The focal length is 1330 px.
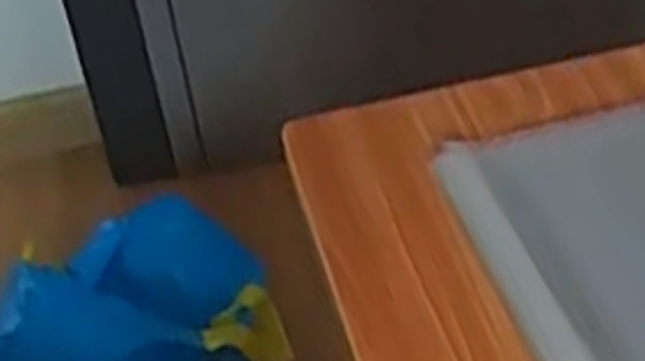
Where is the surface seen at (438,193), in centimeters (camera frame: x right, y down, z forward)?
(4.6, 0.5, 52.9)

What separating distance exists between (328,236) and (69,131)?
1285 mm

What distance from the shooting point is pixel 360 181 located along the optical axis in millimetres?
536

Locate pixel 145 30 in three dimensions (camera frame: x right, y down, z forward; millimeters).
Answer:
(-205, -175, 1608)

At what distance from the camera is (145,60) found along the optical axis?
1684 millimetres

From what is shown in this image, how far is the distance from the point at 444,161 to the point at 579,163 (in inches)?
2.15

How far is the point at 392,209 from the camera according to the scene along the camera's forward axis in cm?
52.4

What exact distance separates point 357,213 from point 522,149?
0.079 meters

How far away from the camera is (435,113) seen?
566 mm

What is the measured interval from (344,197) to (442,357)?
0.289ft

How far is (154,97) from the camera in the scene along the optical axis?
1.703 meters

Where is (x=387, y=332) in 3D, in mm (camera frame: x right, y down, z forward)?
(24, 55, 484)

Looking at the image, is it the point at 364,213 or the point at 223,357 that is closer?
the point at 364,213

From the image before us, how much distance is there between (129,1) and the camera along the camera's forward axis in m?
1.557

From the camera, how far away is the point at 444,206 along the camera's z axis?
0.527m

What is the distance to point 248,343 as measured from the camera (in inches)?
52.64

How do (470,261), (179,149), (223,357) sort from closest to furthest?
1. (470,261)
2. (223,357)
3. (179,149)

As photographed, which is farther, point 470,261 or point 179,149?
point 179,149

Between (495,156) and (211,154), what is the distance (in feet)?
4.204

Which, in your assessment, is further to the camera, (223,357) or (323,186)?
(223,357)

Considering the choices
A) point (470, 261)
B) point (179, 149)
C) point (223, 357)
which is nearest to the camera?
point (470, 261)

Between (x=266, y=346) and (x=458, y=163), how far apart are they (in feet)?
2.750

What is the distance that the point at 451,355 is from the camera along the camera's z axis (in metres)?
0.468
